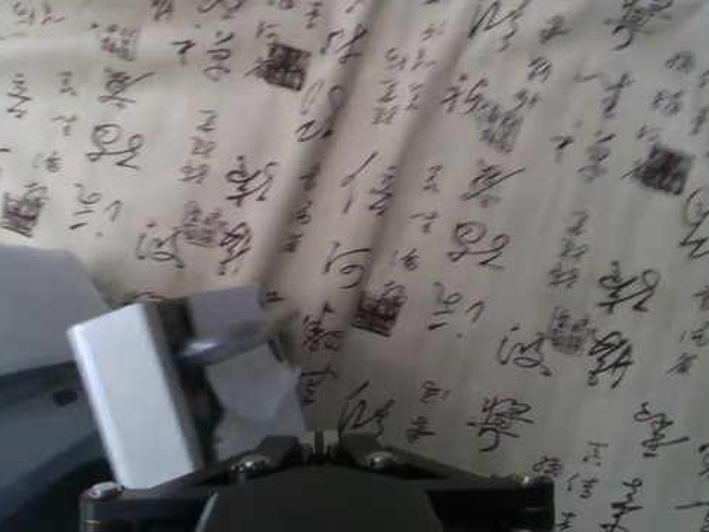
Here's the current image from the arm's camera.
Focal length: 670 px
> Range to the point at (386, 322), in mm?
501 mm
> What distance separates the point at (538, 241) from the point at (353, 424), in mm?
193 mm
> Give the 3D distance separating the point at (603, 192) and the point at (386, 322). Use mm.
185 mm
